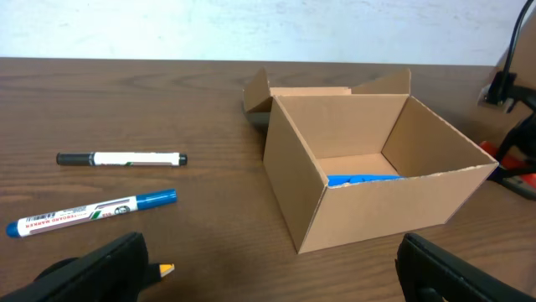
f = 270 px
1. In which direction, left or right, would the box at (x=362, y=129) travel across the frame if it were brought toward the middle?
left
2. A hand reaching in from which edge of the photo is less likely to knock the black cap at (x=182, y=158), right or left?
right
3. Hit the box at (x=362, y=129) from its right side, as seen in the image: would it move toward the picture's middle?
yes
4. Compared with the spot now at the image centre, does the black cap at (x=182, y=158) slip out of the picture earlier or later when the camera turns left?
later
